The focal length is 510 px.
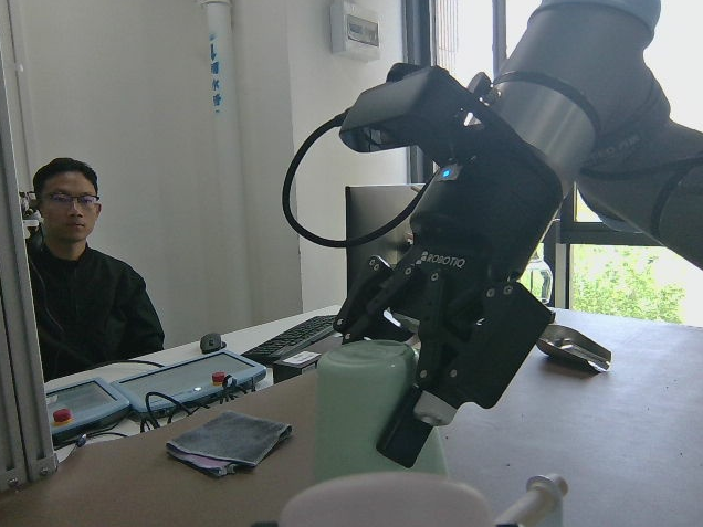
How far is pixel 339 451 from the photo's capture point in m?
0.25

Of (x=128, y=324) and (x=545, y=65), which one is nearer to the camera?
(x=545, y=65)

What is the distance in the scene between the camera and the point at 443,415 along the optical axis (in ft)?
0.80

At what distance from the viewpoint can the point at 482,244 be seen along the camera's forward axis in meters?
0.27

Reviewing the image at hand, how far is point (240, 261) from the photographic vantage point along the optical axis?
106.70 inches

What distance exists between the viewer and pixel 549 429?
0.70m

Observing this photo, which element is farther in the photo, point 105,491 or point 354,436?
point 105,491

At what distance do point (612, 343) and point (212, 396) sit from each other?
2.763 feet

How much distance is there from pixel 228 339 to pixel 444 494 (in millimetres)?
1492

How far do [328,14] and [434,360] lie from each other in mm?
2656

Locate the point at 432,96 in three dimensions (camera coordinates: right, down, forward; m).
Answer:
(0.039, -0.081, 0.249)

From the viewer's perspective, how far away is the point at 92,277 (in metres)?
1.66

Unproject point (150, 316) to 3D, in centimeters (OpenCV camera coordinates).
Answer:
(-68.8, 18.2, 176.3)

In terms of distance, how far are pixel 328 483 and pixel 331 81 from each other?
2.67 m

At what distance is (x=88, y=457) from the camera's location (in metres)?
0.67

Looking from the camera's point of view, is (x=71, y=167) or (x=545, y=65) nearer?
(x=545, y=65)

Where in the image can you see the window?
(622, 275)

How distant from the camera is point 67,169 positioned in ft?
5.28
